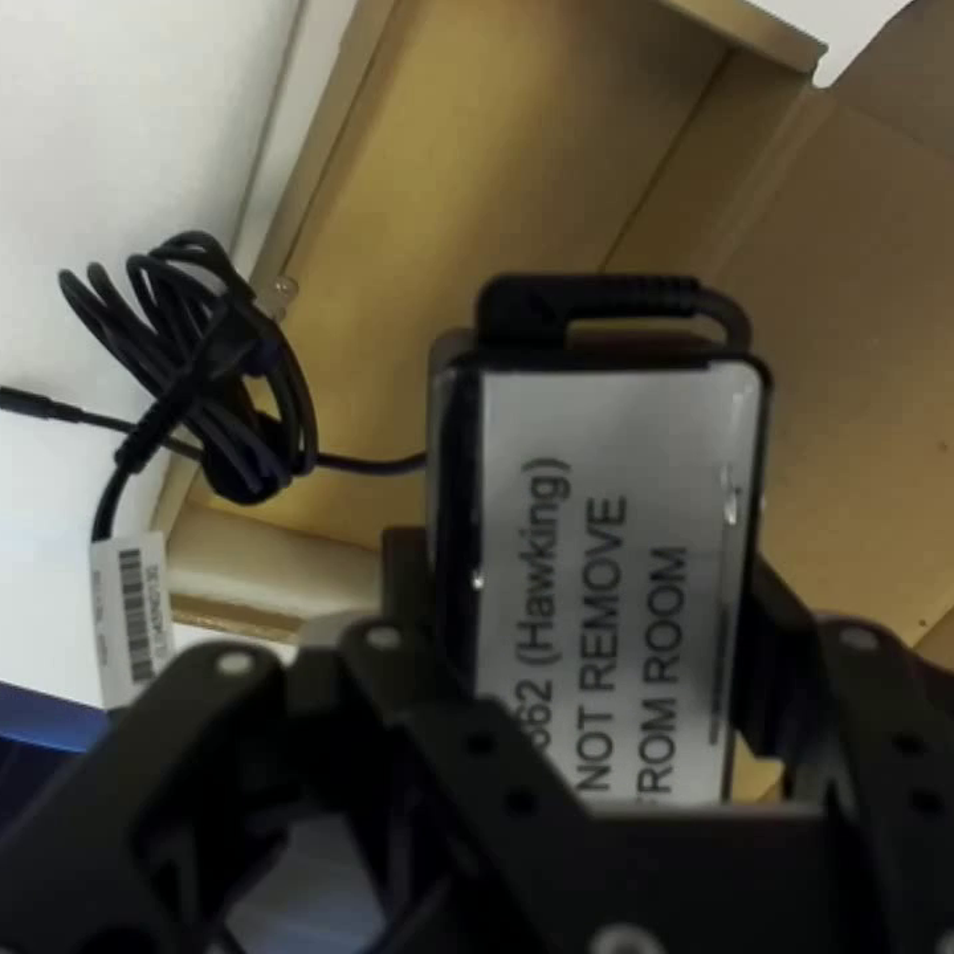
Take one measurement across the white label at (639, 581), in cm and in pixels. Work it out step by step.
Physical span ~ 3.9 cm
Edge pixels: (482, 577), (740, 584)
Span in pixels = sqrt((740 - 482)**2 + (584 - 577)**2) = 258 px
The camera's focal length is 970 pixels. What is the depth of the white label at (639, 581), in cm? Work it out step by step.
Depth = focal length * physical span / span in pixels = 970 * 3.9 / 258 = 14.7 cm
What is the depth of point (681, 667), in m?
0.149
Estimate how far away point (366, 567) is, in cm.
39.7
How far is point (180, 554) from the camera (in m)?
0.355
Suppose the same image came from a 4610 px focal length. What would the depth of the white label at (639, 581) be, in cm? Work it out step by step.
Depth = focal length * physical span / span in pixels = 4610 * 3.9 / 258 = 69.7 cm
